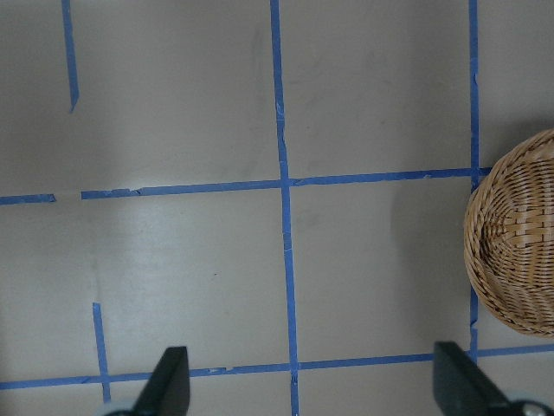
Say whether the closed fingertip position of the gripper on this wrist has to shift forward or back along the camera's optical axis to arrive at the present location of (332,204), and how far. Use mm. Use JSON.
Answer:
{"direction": "forward", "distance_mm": 340}

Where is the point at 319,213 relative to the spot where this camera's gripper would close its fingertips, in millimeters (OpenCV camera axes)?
(36, -50, 341)

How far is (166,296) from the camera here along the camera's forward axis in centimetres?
50.7

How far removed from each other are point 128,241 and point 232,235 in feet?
0.423

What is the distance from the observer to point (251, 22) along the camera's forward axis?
1.546 ft

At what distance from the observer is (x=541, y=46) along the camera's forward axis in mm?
485

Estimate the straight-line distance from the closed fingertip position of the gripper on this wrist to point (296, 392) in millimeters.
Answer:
412

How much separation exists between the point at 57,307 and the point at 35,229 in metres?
0.102

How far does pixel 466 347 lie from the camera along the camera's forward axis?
1.727ft

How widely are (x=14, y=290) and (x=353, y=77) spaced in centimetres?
49.7

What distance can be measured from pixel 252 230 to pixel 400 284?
202 millimetres

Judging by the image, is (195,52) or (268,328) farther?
(268,328)

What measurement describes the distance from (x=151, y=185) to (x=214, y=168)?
3.16 inches

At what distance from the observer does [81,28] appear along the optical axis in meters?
0.466

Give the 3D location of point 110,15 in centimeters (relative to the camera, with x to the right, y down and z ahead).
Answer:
(-20.1, -22.2, 46.5)

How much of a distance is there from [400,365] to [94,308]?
402 mm

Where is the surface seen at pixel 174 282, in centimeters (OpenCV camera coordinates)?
(-13.6, 9.7, 50.5)

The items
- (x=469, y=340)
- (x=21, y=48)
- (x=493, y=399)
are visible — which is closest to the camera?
(x=493, y=399)

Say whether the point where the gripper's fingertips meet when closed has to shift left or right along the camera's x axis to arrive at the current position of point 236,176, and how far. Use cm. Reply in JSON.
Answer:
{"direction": "left", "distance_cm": 6.7}

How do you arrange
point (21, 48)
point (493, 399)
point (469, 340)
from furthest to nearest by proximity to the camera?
point (469, 340) → point (21, 48) → point (493, 399)

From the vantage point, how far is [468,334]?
525 mm

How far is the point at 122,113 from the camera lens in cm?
47.9

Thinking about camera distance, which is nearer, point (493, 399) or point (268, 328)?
point (493, 399)

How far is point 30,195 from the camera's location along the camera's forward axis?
0.487 m

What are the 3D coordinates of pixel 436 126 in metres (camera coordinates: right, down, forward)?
(0.190, -0.096, 0.493)

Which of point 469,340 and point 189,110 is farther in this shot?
point 469,340

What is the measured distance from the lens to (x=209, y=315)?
0.511 meters
